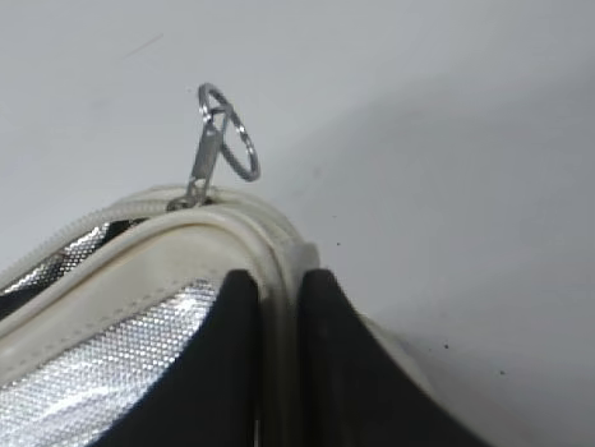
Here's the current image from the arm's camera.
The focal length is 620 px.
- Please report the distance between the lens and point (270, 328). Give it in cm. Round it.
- 11 cm.
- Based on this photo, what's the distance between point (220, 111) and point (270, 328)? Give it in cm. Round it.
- 22 cm.
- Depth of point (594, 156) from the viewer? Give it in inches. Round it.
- 9 in.
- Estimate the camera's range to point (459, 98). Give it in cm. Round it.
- 27 cm.
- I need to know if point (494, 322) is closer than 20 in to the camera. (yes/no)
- Yes.
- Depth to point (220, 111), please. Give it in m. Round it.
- 0.31 m.
